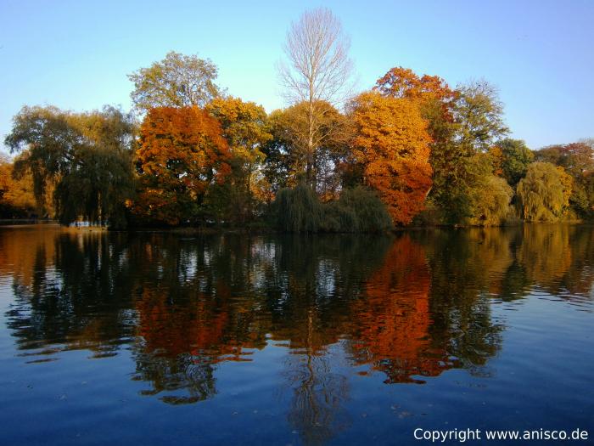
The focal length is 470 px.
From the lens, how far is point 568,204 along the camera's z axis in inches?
2566

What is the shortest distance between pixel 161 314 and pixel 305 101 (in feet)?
117

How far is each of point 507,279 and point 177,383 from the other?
12.2m

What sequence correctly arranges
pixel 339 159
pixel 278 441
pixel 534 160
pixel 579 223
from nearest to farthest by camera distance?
pixel 278 441, pixel 339 159, pixel 579 223, pixel 534 160

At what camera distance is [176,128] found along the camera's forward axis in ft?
131

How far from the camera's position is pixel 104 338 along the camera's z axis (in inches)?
346

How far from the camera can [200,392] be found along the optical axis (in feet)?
20.7

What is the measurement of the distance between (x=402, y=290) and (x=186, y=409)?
28.4 ft

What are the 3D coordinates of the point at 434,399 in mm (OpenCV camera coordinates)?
(1766, 2261, 6070)

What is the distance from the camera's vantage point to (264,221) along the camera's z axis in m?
41.6

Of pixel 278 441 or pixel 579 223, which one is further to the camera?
pixel 579 223

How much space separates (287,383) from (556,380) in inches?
150

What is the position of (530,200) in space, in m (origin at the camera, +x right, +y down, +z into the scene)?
(27.30, -2.68, 55.34)

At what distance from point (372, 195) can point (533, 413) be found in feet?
115

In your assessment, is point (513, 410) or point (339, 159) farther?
point (339, 159)

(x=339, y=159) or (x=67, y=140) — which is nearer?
(x=67, y=140)

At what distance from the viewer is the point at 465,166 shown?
47.6 metres

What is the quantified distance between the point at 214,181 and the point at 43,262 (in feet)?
75.8

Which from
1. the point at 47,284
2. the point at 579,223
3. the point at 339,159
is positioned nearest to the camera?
the point at 47,284

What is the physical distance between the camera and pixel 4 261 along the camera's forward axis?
20.0m

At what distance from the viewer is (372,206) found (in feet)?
130

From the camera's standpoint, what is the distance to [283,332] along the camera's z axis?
9.16 metres

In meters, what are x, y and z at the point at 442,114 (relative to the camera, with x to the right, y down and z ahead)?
(14.93, -11.14, 48.62)
